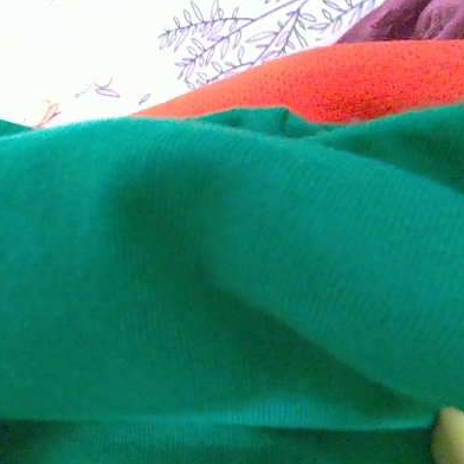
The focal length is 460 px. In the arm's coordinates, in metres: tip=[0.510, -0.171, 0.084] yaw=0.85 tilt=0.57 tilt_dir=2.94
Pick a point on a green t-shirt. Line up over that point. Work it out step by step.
Green t-shirt: at (194, 278)
Where the gripper would land: (203, 430)
Error right in the picture ~ 0.008 m
Error up in the picture ~ 0.031 m
Picture right, in the arm's axes = (cos(yaw), sin(yaw)) = (cos(0.85), sin(0.85)) = (0.660, 0.751)
Picture up, in the arm's axes = (-sin(yaw), cos(yaw)) = (-0.751, 0.660)
Move = error right * picture right + error up * picture up = 0.008 * (0.660, 0.751) + 0.031 * (-0.751, 0.660) = (-0.018, 0.026) m
Goal = tip + move = (0.510, -0.171) + (-0.018, 0.026) = (0.492, -0.145) m
Length of the move = sqrt((-0.018)**2 + 0.026**2) = 0.032 m
Lined up before the move (within 0.02 m)? 0.032 >= 0.02, so no
